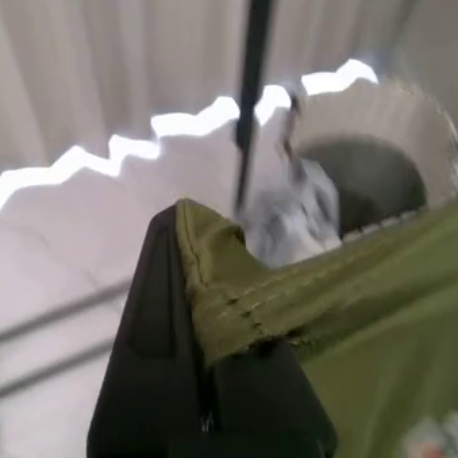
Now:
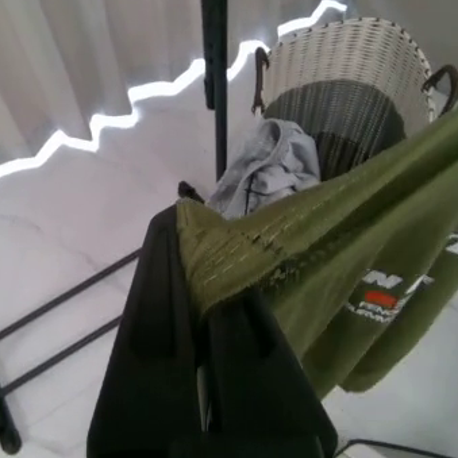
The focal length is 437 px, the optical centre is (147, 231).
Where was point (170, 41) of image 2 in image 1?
[204, 81]
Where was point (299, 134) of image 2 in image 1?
[323, 179]
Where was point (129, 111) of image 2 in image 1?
[149, 137]
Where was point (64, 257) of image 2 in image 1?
[67, 274]
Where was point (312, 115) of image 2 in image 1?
[335, 169]
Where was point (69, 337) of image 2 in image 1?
[60, 355]
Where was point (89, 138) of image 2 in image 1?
[107, 157]
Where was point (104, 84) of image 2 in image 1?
[131, 111]
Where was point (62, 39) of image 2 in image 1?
[101, 64]
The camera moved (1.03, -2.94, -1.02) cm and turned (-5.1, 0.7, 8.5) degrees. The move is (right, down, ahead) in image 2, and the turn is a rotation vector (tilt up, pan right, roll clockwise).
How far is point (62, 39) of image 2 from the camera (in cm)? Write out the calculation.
In image 1: (101, 64)
Lens distortion: small
With the camera's turn undone = (101, 64) rotated by (5.1, -0.7, -8.5) degrees = (66, 27)
Shift in y = 27 - 39 = -12 px
Pixels from centre = 27 - 231 = -204 px
Depth = (focal length * move down - pixels from centre * move ahead) / shift = (437 * (-2.94) - (-204) * (-1.02)) / (-12) = (-1284.78 - 208.08) / (-12) = -1492.86 / (-12) = 124.4 cm
